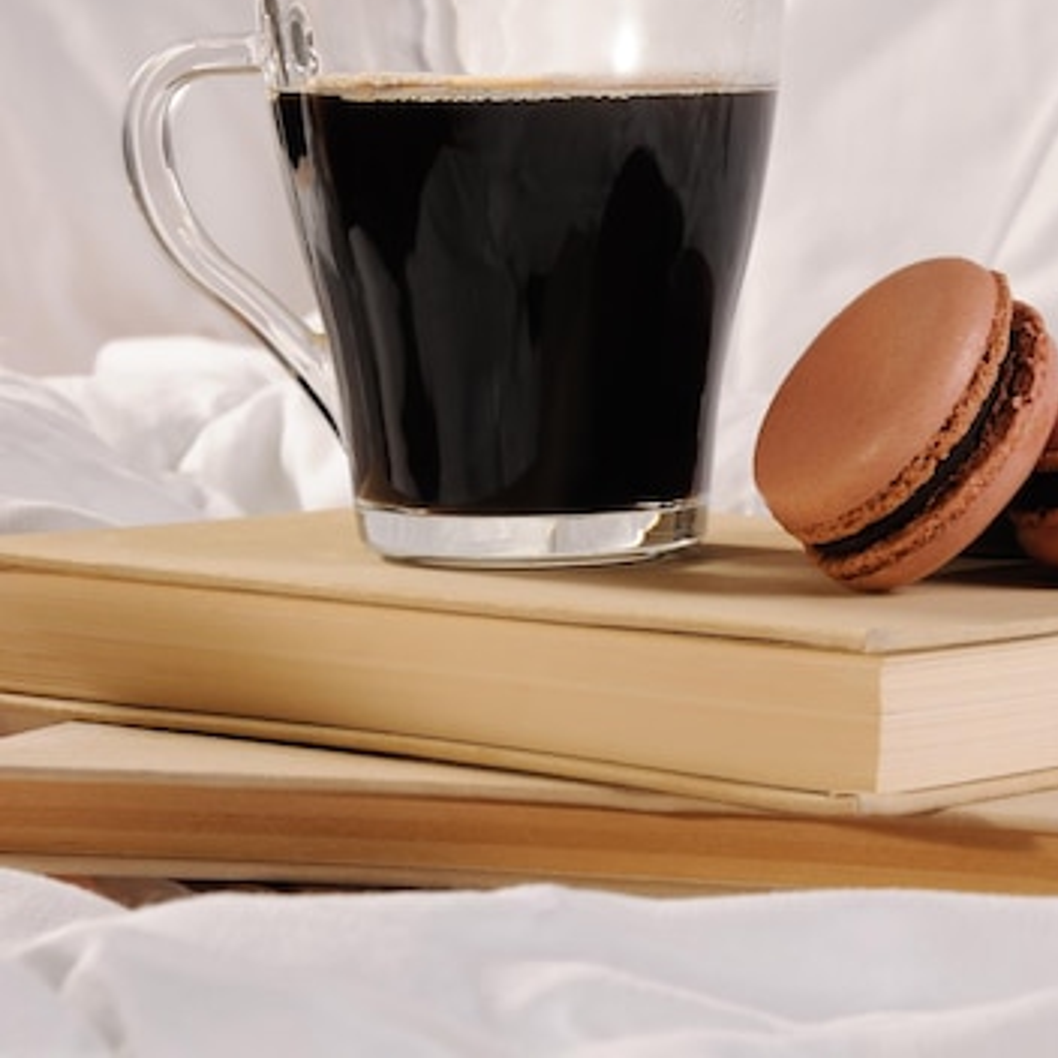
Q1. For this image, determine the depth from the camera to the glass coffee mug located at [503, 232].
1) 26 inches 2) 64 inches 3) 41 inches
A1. 1

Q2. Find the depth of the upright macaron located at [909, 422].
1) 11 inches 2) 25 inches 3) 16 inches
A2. 2

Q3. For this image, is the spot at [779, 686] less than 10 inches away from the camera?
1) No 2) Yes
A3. 1

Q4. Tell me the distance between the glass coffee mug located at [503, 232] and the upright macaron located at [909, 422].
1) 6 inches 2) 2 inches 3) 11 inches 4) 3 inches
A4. 4

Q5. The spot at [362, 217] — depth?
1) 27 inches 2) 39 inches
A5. 1

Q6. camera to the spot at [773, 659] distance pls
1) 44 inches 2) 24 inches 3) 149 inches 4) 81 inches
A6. 2

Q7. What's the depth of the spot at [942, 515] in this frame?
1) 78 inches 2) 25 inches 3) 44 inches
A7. 2

